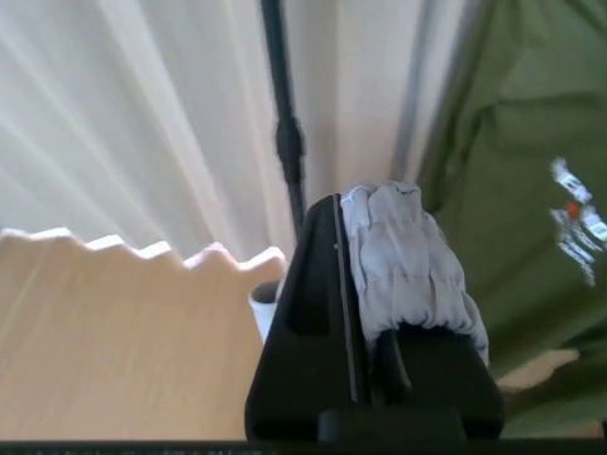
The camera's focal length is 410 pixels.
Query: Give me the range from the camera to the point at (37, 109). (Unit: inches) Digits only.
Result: 31.7
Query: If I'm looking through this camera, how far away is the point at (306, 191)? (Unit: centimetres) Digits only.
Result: 90.6
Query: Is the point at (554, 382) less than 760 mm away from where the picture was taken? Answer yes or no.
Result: Yes.
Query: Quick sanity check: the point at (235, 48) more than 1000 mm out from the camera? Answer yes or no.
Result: No.
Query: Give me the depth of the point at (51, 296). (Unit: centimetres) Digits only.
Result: 132.2
